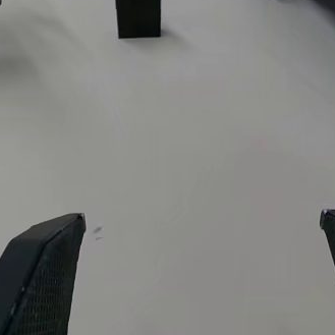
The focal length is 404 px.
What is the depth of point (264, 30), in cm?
39.7
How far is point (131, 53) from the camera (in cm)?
36.5
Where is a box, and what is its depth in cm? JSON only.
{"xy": [139, 5], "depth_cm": 35.9}
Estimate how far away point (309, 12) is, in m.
0.42
